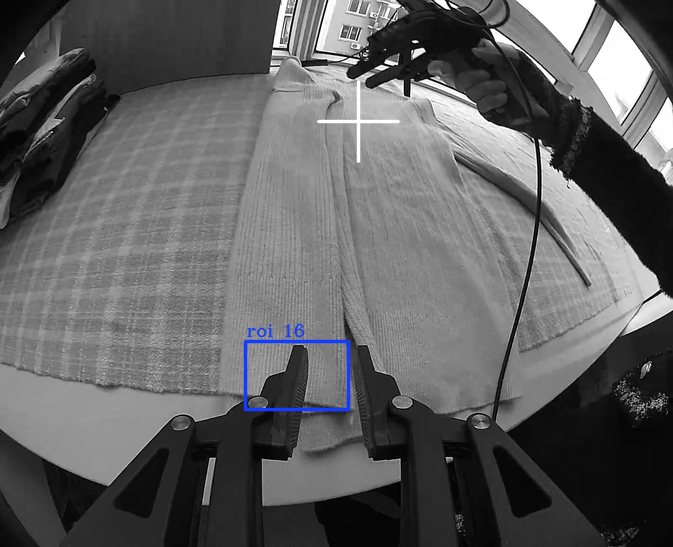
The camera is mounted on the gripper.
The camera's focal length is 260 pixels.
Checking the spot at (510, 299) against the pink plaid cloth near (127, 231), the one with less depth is the pink plaid cloth near (127, 231).
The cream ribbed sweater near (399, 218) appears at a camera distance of 23.6 cm.
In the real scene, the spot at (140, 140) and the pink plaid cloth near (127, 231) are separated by 19.7 cm, point to point.
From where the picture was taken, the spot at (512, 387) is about 17.7 cm away.
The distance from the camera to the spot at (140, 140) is 25.2 cm.
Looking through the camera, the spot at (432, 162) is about 30.2 cm away.
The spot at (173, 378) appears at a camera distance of 13.8 cm.
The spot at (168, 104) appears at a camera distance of 31.3 cm.
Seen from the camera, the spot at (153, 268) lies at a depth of 16.6 cm.
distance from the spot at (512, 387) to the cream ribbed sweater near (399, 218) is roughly 19.2 cm
